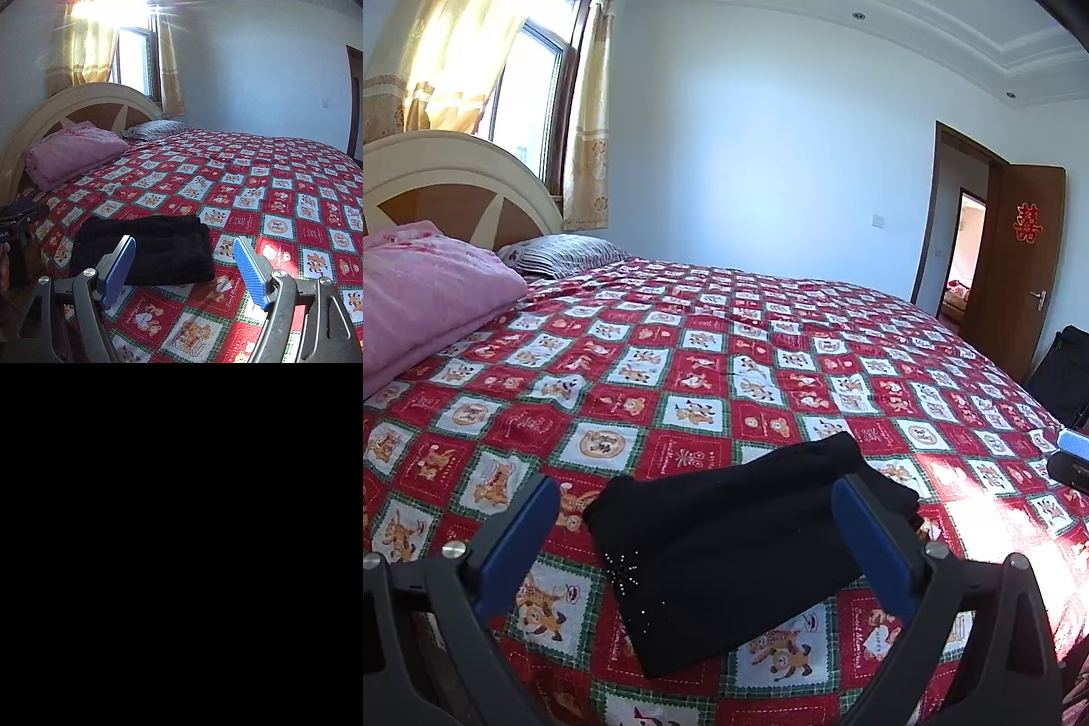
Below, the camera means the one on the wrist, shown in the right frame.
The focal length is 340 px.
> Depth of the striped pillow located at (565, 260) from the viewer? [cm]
111.5 centimetres
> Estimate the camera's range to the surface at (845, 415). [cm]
51.4 centimetres
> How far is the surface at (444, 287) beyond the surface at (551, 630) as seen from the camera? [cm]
28.7 centimetres
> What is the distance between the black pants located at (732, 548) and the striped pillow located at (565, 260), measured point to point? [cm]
117.4 centimetres
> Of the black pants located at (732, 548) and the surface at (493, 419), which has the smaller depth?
the black pants located at (732, 548)
